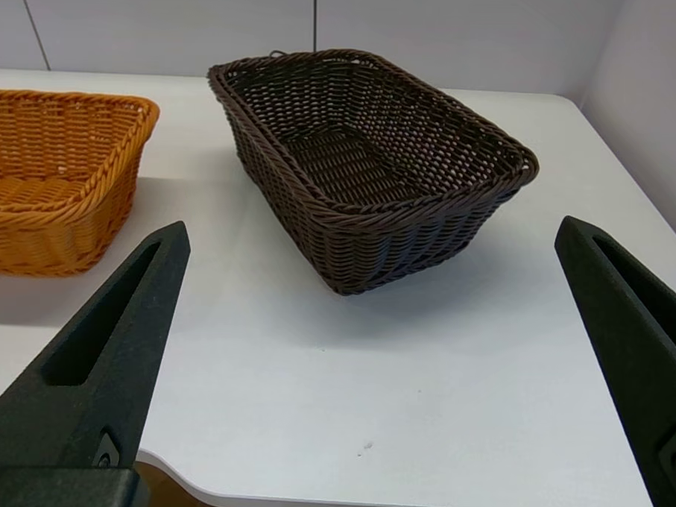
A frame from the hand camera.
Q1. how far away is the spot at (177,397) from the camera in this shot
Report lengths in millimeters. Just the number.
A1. 334

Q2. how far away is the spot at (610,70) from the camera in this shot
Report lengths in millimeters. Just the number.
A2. 721

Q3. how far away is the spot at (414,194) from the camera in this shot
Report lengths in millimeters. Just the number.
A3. 525

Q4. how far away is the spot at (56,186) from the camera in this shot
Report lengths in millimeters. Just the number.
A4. 493

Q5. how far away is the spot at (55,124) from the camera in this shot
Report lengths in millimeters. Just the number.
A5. 474

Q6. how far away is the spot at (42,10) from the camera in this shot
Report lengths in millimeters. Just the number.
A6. 664

